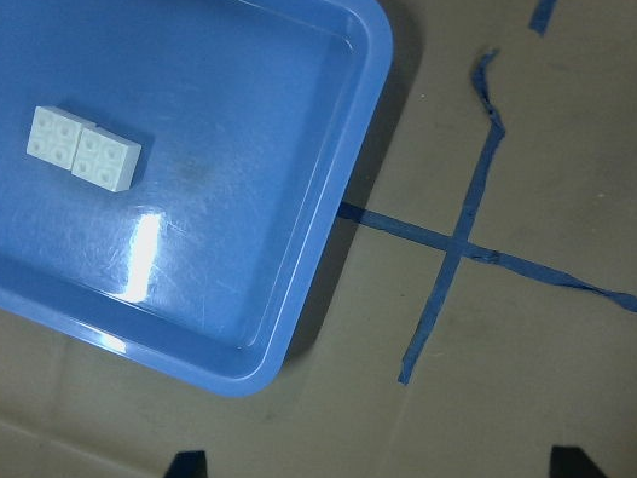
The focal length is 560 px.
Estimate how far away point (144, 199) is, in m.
0.38
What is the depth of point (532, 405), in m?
0.38
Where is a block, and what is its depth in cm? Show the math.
Pixel: (85, 149)
Edge pixels: (94, 183), (115, 135)
Span in the image = √((115 - 94)² + (183 - 135)²) = 52 px
Actual span ≈ 3.4 cm
Distance from the camera = focal length × actual span / span in the image = 560 × 3.4 / 52 = 36.6 cm
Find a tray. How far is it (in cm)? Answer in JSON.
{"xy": [260, 209], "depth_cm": 37.4}
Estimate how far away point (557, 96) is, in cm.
33.5
